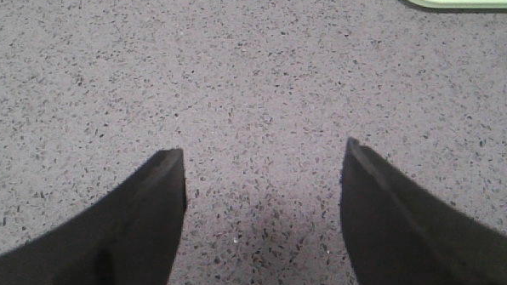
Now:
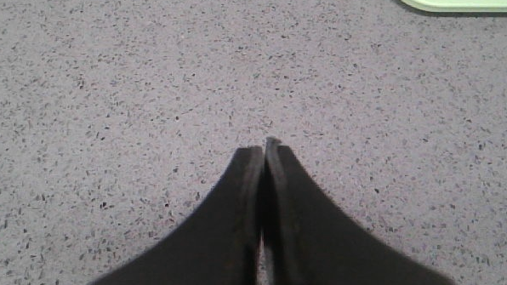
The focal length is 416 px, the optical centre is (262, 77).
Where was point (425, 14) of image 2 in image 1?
[426, 10]
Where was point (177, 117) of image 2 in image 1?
[176, 114]
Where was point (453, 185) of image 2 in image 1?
[454, 182]
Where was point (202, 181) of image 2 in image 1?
[202, 178]
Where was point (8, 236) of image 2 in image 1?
[7, 234]
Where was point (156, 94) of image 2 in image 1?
[155, 90]
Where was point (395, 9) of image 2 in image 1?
[395, 5]
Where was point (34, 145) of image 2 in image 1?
[32, 142]
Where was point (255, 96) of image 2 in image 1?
[255, 93]
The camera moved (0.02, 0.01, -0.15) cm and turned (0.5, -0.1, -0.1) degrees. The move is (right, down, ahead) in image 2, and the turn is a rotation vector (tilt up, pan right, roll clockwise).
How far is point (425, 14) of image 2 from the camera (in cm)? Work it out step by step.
Match in image 1: (426, 10)
Lens distortion: small
With the camera's turn undone = (426, 10) rotated by (-0.5, 0.1, 0.1) degrees = (427, 14)
Parallax in x = 427 - 425 = 2 px, too small to triangulate
Depth ≈ 31.0 cm
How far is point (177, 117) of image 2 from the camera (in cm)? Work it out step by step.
Match in image 1: (176, 114)
Lens distortion: small
With the camera's turn undone = (176, 114) rotated by (-0.5, 0.1, 0.1) degrees = (177, 117)
Parallax in x = 177 - 177 = 0 px, too small to triangulate
Depth ≈ 25.2 cm
